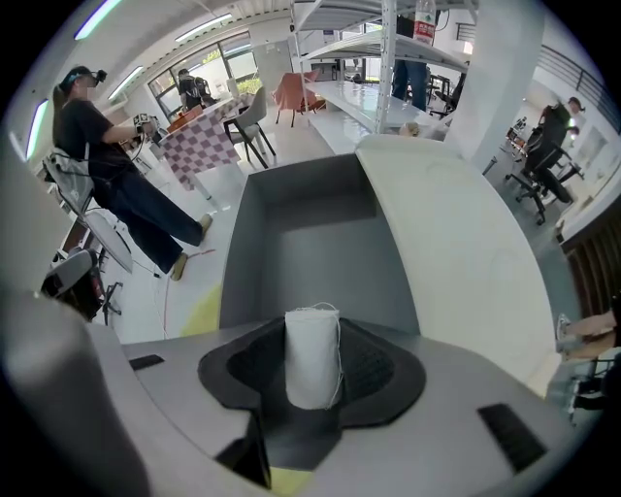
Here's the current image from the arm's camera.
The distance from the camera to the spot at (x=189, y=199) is 1.50 m.
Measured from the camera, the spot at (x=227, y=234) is 1.15 m away.
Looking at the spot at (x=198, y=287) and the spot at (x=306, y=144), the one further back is the spot at (x=306, y=144).
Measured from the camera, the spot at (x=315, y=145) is 1.66 m away.
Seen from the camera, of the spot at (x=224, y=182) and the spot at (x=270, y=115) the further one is the spot at (x=270, y=115).
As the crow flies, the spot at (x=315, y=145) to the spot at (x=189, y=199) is 1.76 m.
